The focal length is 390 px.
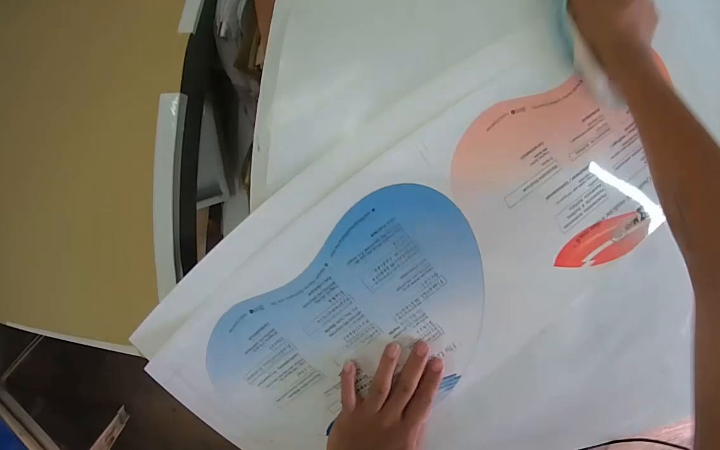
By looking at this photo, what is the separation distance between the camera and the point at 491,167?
34.5 centimetres

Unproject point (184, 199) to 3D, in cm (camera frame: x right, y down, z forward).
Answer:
(-20.8, -3.1, 42.1)

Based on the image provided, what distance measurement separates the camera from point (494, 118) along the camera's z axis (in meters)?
0.34

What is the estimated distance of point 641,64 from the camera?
0.26 metres

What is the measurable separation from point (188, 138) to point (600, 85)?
1.458 ft

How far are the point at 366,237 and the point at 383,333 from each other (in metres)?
0.10

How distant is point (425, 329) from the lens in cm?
36.9

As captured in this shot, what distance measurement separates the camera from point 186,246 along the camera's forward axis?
1.435 ft

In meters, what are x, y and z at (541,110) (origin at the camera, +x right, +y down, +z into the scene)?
(0.170, -0.114, 0.335)

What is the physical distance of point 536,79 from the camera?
0.33m

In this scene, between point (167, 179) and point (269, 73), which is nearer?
point (269, 73)

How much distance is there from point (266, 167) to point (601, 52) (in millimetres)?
328

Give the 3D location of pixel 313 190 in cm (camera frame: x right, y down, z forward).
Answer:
(-4.2, -3.0, 34.4)

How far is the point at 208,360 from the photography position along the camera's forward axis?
14.03 inches

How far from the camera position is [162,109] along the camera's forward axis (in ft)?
1.20

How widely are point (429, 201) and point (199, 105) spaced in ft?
0.99

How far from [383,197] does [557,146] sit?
0.18 m

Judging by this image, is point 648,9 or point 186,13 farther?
point 186,13

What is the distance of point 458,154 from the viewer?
0.34 meters

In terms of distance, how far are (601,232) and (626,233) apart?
0.118 feet
